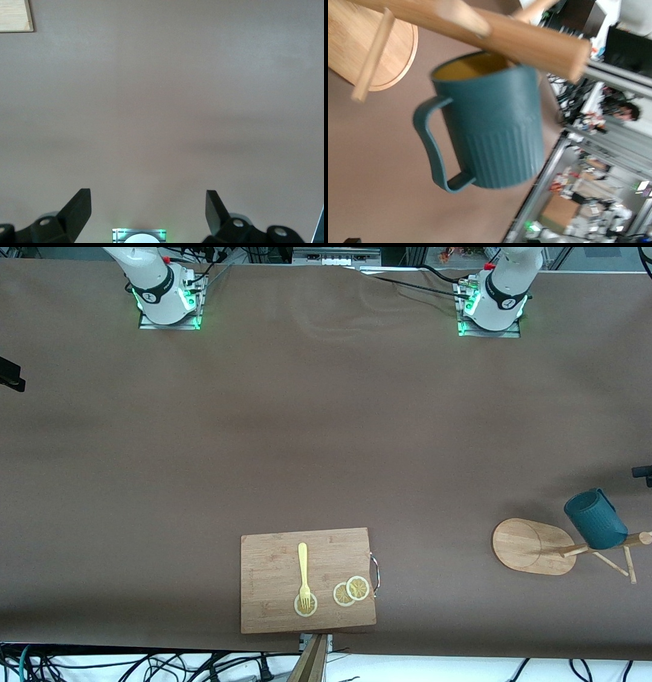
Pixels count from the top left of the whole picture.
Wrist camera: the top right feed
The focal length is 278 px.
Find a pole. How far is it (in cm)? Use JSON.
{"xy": [446, 16], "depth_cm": 15.3}
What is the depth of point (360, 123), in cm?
42.9
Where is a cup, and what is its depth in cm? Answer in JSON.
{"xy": [497, 131], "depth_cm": 19.4}
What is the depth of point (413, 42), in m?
0.43
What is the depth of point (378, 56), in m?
0.21
